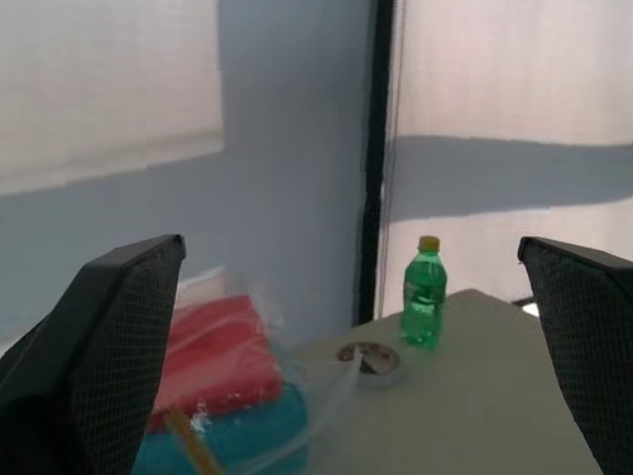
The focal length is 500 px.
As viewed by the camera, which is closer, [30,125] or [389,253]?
[30,125]

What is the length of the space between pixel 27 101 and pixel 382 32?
23.11 inches

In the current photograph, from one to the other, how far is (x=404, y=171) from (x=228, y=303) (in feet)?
1.770

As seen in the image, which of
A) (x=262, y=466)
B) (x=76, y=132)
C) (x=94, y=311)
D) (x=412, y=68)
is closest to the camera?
(x=94, y=311)

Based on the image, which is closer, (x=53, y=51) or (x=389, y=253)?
(x=53, y=51)

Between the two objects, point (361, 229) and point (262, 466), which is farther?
point (361, 229)

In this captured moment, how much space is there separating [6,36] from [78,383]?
67.8 centimetres

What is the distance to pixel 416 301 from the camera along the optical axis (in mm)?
712

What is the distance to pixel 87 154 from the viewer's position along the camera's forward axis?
676 mm

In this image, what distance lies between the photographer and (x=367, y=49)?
89.7cm

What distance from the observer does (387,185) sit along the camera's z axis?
1.009 meters

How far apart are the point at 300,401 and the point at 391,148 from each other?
0.603m

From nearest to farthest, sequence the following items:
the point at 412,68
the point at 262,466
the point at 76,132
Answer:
the point at 262,466 < the point at 76,132 < the point at 412,68

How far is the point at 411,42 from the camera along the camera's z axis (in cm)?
87.4

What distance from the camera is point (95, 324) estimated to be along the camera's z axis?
0.067 metres

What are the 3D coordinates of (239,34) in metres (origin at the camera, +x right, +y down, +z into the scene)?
(-0.119, -0.313, 0.747)

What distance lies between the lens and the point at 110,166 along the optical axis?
0.698m

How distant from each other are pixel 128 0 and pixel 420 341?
0.616m

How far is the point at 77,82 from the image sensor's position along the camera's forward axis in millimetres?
637

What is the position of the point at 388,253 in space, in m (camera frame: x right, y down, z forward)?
(0.157, 0.034, 1.088)

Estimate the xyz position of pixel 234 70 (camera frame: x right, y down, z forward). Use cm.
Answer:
(-12.9, -26.3, 76.3)

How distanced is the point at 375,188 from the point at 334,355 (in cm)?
41.5

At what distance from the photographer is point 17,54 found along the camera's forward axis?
59.2cm
